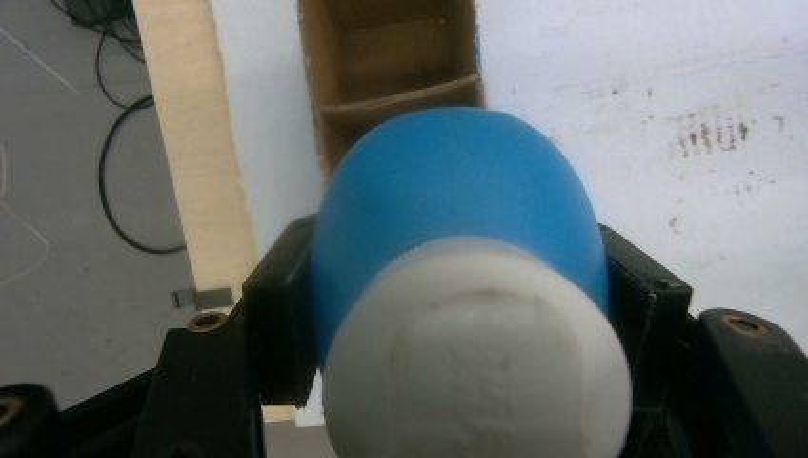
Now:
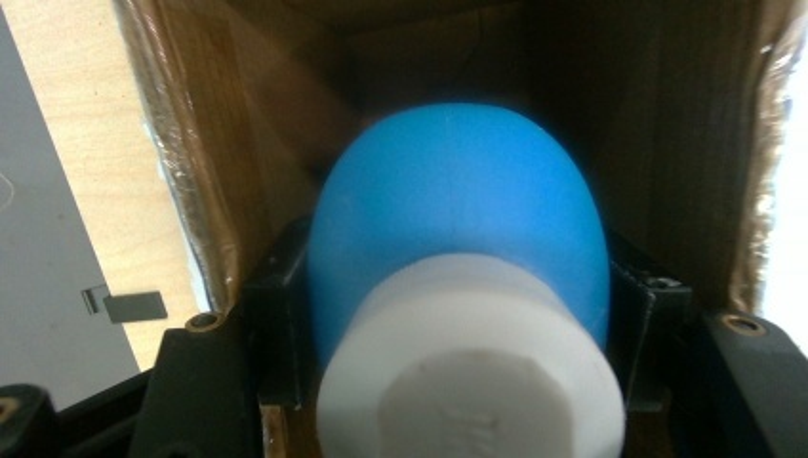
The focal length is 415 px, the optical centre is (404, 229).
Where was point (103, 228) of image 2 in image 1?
[198, 245]
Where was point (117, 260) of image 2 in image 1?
[204, 266]
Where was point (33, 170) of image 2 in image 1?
[66, 231]
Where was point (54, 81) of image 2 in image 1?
[181, 156]
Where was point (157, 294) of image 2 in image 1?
[228, 289]
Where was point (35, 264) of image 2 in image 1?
[55, 315]
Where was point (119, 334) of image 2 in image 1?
hidden
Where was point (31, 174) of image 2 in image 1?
[64, 234]
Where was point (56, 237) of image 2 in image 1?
[78, 290]
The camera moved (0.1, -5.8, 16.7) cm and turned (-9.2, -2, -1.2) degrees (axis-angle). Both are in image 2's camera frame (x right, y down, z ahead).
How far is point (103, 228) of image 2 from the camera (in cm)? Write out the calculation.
Match in image 1: (198, 245)
Lens distortion: small
With the camera's turn undone = (198, 245) rotated by (9.2, 2, 1.2) degrees = (215, 174)
Disparity in x = 215 - 103 = 112 px
Pixels from centre = 215 - 404 = -189 px
Depth = (focal length * move right - pixels from centre * move ahead) / disparity = (415 * 0.1 - (-189) * 16.7) / 112 = (41.5 - (-3156.3)) / 112 = 3197.8 / 112 = 28.6 cm
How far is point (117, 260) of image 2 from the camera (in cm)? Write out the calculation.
Match in image 1: (204, 266)
Lens distortion: small
With the camera's turn undone = (204, 266) rotated by (9.2, 2, 1.2) degrees = (222, 195)
Disparity in x = 222 - 117 = 105 px
Pixels from centre = 222 - 404 = -182 px
Depth = (focal length * move right - pixels from centre * move ahead) / disparity = (415 * 0.1 - (-182) * 16.7) / 105 = (41.5 - (-3039.4)) / 105 = 3080.9 / 105 = 29.3 cm
